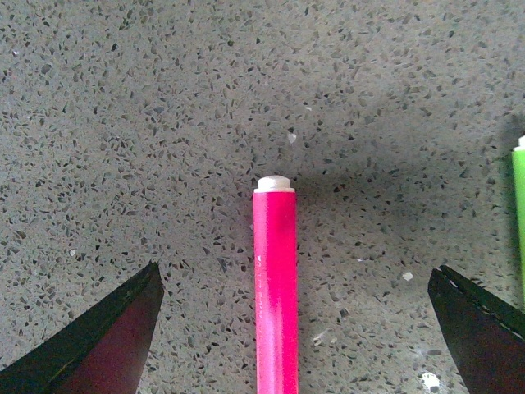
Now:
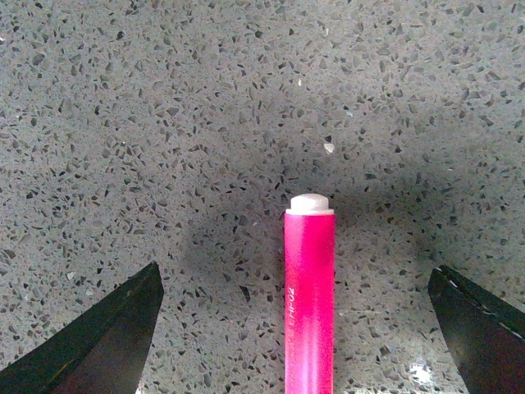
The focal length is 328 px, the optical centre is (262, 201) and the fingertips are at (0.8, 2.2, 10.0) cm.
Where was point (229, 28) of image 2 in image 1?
[205, 39]
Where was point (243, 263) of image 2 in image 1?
[220, 238]
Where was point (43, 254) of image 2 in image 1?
[49, 234]
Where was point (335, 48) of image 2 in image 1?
[295, 53]
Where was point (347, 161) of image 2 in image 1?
[307, 148]
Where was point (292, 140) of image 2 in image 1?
[260, 132]
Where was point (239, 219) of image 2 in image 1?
[216, 200]
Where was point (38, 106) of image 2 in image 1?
[46, 108]
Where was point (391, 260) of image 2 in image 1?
[348, 233]
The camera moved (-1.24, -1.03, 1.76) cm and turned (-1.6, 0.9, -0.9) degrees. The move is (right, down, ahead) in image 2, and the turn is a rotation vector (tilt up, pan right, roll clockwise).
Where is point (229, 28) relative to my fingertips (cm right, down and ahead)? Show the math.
In image 1: (205, 39)
Lens distortion: small
Without the rotation = (205, 39) rotated by (1.6, -0.9, 0.9) degrees = (201, 26)
Disparity in x = 201 - 229 = -28 px
Pixels from centre = 201 - 262 = -61 px
Depth = (focal length * move right - pixels from centre * move ahead) / disparity = (328 * (-1.24) - (-61) * 1.76) / (-28) = (-406.72 - (-107.36)) / (-28) = -299.36 / (-28) = 10.7 cm
Right of the camera = (x - centre x) * depth / focal length = (229 - 262) * 10.7 / 328 = -1.1 cm
Down from the camera = (y - centre y) * depth / focal length = (28 - 201) * 10.7 / 328 = -5.6 cm
Offset = (right, down, depth) - fingertips = (-1.1, -5.6, 10.7) - (0.8, 2.2, 10.0) = (-1.9, -7.8, 0.7) cm
Would the fingertips close on that exact spot? no
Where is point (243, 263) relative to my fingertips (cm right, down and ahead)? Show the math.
In image 1: (220, 238)
Lens distortion: small
Without the rotation = (220, 238) rotated by (1.6, -0.9, 0.9) degrees = (214, 228)
Disparity in y = 228 - 263 = -35 px
Pixels from centre = 228 - 201 = 27 px
Depth = (focal length * move down - pixels from centre * move ahead) / disparity = (328 * (-1.03) - 27 * 1.76) / (-35) = (-337.84 - 47.52) / (-35) = -385.36 / (-35) = 11.0 cm
Right of the camera = (x - centre x) * depth / focal length = (243 - 262) * 11.0 / 328 = -0.6 cm
Down from the camera = (y - centre y) * depth / focal length = (263 - 201) * 11.0 / 328 = 2.1 cm
Offset = (right, down, depth) - fingertips = (-0.6, 2.1, 11.0) - (0.8, 2.2, 10.0) = (-1.4, -0.1, 1.0) cm
Would the fingertips close on that exact spot? maybe
